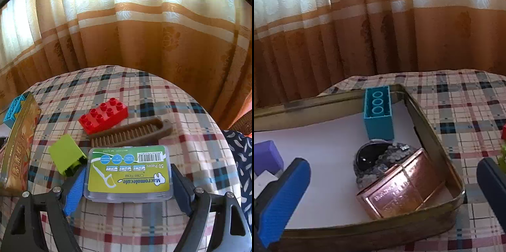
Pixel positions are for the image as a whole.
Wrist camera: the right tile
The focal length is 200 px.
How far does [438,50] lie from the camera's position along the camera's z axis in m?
0.52

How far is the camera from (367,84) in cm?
39.9

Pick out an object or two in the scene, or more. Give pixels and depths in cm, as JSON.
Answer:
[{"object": "teal brick", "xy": [378, 114], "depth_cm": 23.2}]

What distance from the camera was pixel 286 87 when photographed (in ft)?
3.38

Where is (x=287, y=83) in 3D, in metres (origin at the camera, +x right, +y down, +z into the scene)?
(-0.517, -0.221, 1.010)

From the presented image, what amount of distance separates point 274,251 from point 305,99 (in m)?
0.21

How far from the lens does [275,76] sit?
103.1cm

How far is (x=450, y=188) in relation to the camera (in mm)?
162

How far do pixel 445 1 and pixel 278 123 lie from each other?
490mm

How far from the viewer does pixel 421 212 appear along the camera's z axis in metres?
0.13

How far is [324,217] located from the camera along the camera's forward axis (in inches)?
6.85

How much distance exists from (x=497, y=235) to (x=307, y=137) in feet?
0.86

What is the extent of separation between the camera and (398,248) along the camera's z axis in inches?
5.86

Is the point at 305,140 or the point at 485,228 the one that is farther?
the point at 305,140

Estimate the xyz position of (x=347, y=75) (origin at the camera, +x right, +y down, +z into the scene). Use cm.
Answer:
(-12.1, -18.5, 72.2)

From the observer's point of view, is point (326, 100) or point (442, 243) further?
point (326, 100)

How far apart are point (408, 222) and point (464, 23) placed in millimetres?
519

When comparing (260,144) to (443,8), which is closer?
(260,144)
